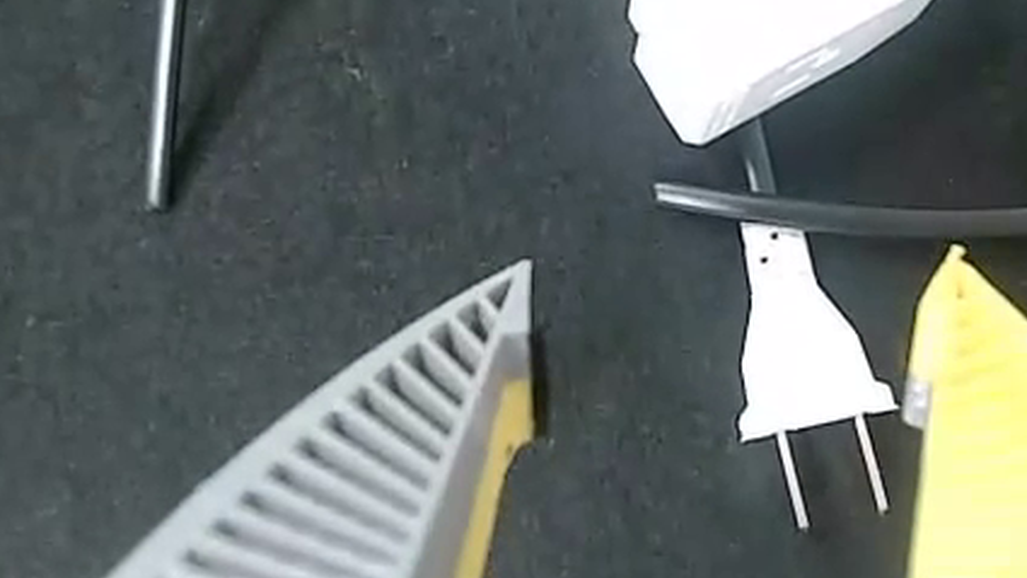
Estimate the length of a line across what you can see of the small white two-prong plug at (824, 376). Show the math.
Actual span: about 2.1 cm
Opposite edges: (744, 375), (877, 378)
Span in pixels = sqrt((877 - 744)^2 + (378 - 375)^2) = 133 px
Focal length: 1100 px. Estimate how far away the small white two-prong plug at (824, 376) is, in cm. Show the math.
Depth = focal length * actual span / span in pixels = 1100 * 2.1 / 133 = 17.4 cm
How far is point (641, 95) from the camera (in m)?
0.20
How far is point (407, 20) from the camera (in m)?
0.20
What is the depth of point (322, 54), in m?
0.20
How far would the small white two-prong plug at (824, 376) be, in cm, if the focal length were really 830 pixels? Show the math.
Depth = focal length * actual span / span in pixels = 830 * 2.1 / 133 = 13.1 cm
